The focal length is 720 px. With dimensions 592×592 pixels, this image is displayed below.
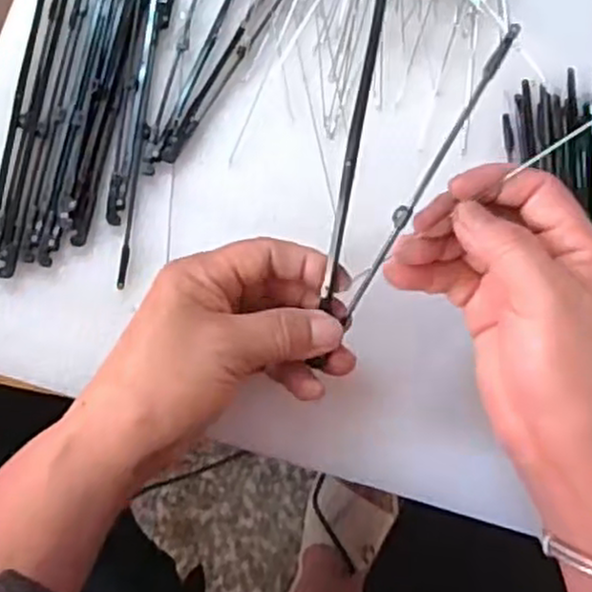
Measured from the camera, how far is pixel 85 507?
29.9cm

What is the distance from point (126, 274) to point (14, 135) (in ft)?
0.333

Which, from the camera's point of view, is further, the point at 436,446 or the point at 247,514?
the point at 247,514

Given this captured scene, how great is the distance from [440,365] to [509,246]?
0.102 meters

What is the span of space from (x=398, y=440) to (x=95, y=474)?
16.1cm

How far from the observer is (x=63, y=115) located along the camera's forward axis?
391 mm

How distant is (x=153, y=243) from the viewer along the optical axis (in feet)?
1.265

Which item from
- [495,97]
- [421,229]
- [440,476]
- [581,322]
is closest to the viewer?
[581,322]

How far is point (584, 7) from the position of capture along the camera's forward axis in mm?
454

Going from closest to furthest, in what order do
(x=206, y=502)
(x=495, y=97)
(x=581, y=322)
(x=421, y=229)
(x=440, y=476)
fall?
(x=581, y=322), (x=421, y=229), (x=440, y=476), (x=495, y=97), (x=206, y=502)

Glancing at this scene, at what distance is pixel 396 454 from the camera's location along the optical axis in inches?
15.39

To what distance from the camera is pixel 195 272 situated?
325 mm

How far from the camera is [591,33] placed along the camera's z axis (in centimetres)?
44.4

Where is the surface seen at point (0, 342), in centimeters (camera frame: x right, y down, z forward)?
(-14.8, 2.2, 36.2)

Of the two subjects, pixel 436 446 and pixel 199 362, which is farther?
pixel 436 446

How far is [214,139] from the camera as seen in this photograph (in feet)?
1.326

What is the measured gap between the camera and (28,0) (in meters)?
0.406

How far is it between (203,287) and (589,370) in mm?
157

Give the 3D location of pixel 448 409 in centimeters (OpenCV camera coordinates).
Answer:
(7.6, 5.5, 39.0)

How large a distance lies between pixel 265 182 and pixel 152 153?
2.60 inches

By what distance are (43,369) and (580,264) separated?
0.250 metres

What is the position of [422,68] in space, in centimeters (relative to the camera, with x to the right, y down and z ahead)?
(7.6, -13.8, 42.7)

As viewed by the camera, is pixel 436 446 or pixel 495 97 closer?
pixel 436 446
